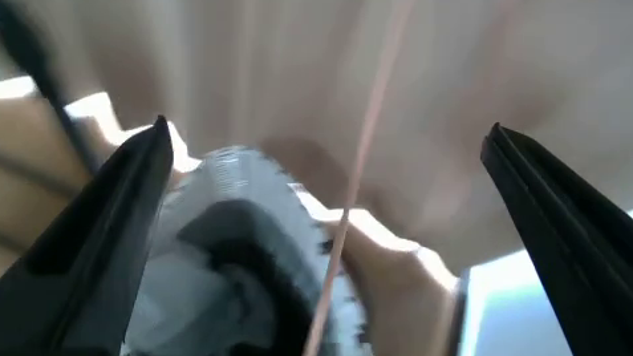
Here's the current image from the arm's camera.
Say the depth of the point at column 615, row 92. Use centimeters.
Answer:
60.8 cm
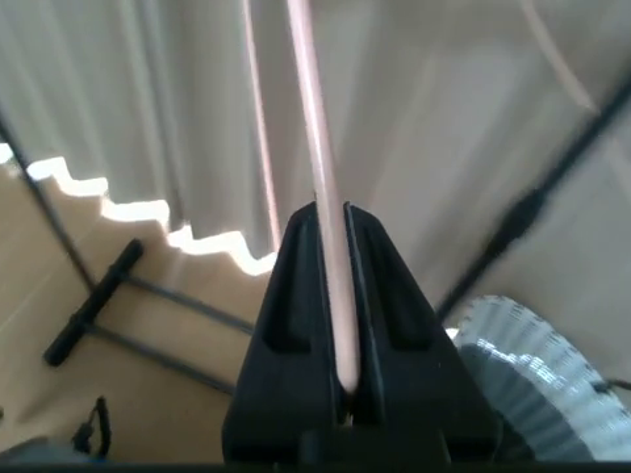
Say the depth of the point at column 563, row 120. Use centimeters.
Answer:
68.4 cm
